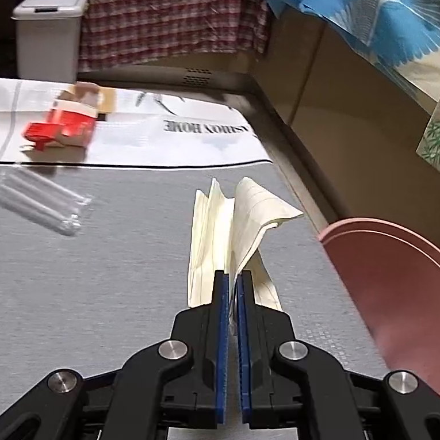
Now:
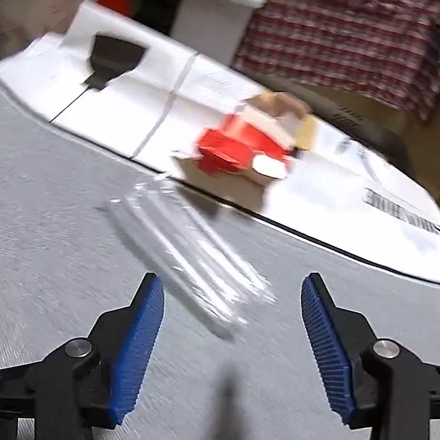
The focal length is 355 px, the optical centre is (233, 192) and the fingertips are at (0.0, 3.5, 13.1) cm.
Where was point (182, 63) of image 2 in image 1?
[13, 89]
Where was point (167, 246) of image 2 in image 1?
[28, 199]
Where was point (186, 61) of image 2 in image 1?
[15, 87]
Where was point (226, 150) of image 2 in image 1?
[43, 132]
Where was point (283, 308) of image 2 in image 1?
[107, 210]
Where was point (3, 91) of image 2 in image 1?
out of view
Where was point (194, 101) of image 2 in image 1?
[27, 111]
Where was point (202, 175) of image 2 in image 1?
[40, 154]
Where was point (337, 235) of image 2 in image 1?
[145, 158]
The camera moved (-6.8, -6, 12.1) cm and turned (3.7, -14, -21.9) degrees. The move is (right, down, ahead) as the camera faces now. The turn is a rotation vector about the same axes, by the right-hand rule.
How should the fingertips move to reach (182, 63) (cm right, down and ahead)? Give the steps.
Match in image 1: (13, 89)
Lens distortion: too large to triangulate
Depth by eye ≈ 28.7 cm
Right of the camera ≈ -4.4 cm
Down from the camera ≈ -11.0 cm
Offset = (right, down, depth) − fingertips = (-4.4, -11.0, 28.7) − (0.0, 3.5, 13.1) = (-4.4, -14.5, 15.6) cm
Would the fingertips close on that exact spot? no
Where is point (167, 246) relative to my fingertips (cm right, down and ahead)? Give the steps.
Match in image 1: (28, 199)
Lens distortion: too large to triangulate
Depth by eye ≈ 19.4 cm
Right of the camera = (x − centre x) × depth ÷ focal length = (167 − 233) × 19.4 ÷ 355 = -3.6 cm
Down from the camera = (y − centre y) × depth ÷ focal length = (246 − 192) × 19.4 ÷ 355 = 3.0 cm
Offset = (right, down, depth) − fingertips = (-3.6, 3.0, 19.4) − (0.0, 3.5, 13.1) = (-3.6, -0.5, 6.3) cm
Would the fingertips close on that exact spot? no
